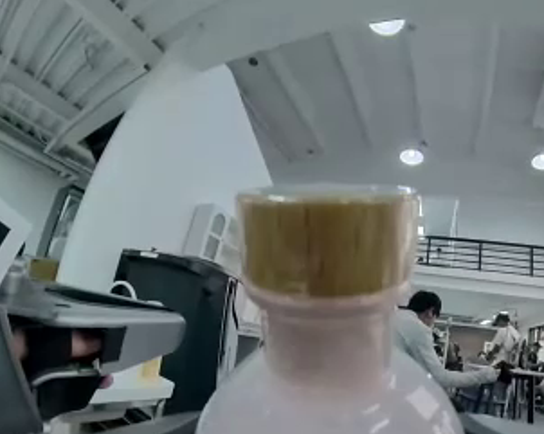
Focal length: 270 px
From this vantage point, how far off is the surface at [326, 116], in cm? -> Maybe 680.2 cm.
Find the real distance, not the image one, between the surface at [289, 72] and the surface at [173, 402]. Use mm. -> approx 6388 mm
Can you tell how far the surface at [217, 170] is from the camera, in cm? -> Looks like 324.9 cm.
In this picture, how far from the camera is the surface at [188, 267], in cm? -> I'd say 137.4 cm.
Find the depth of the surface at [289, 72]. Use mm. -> Approximately 5978 mm.
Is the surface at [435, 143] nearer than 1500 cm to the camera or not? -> Yes
